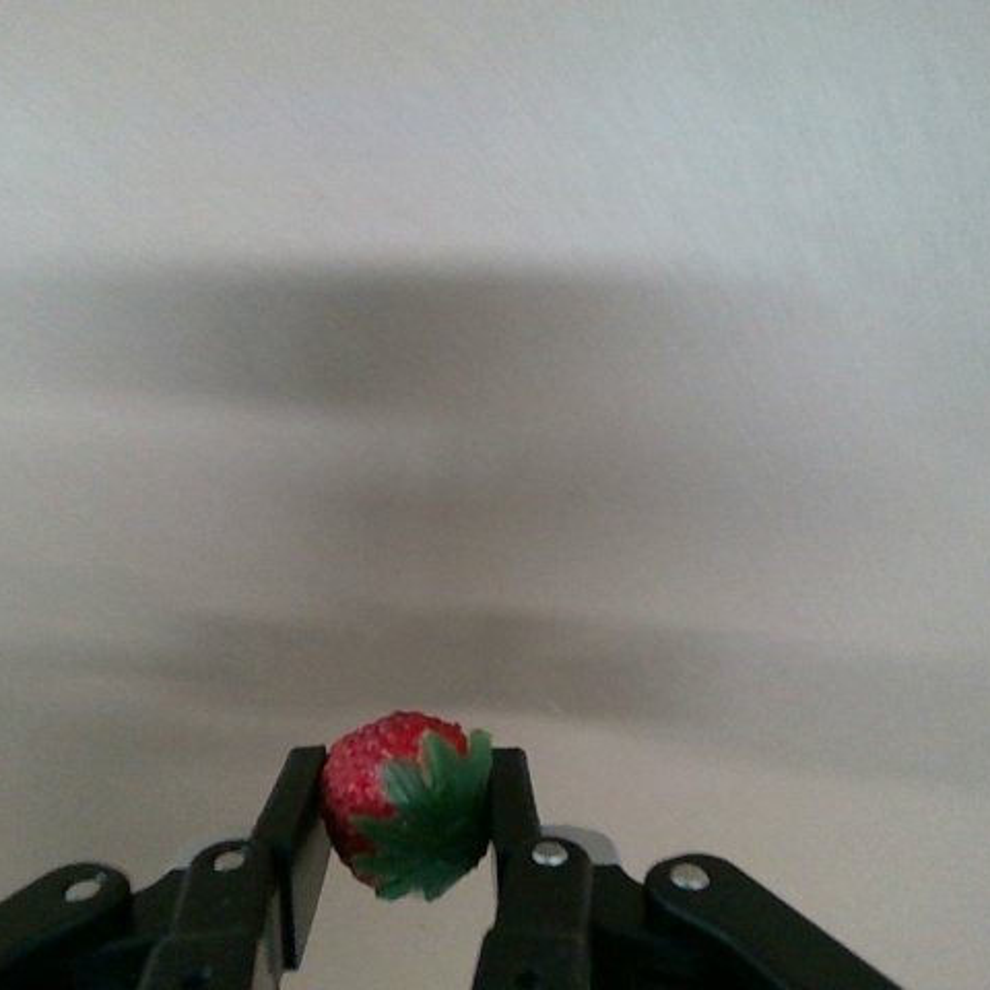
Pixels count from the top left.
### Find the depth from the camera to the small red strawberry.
Around 13.4cm.

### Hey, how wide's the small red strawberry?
Around 2.8cm.

